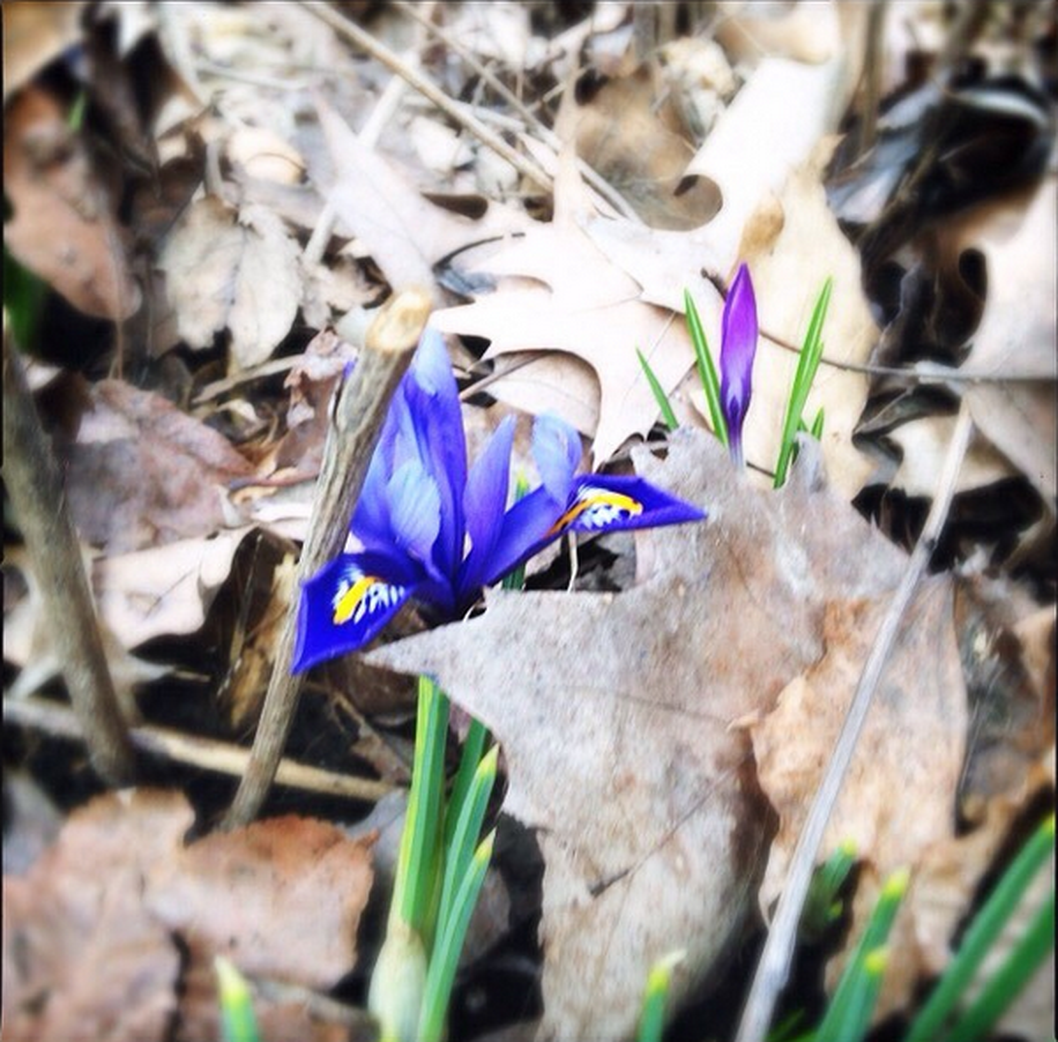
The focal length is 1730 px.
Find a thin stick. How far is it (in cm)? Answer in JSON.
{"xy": [335, 517], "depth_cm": 28.9}
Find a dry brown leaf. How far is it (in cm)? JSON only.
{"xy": [877, 766], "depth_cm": 30.6}
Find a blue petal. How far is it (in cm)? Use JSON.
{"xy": [438, 441], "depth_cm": 30.7}
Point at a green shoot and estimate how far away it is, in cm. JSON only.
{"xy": [422, 815], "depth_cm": 30.5}
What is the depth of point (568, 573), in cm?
37.6
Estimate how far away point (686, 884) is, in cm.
30.9
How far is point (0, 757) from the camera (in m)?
0.359
